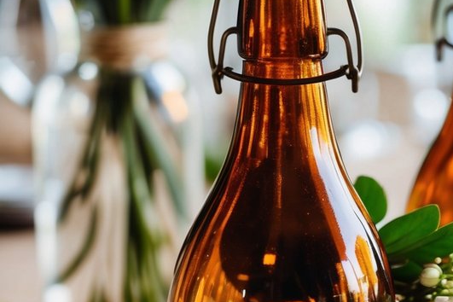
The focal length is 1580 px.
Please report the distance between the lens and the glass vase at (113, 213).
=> 99 cm
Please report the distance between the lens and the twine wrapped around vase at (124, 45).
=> 97 cm
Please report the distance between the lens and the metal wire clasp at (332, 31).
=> 66 cm
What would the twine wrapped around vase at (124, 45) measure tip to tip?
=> 5 cm
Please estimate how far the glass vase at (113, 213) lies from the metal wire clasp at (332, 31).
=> 36 cm
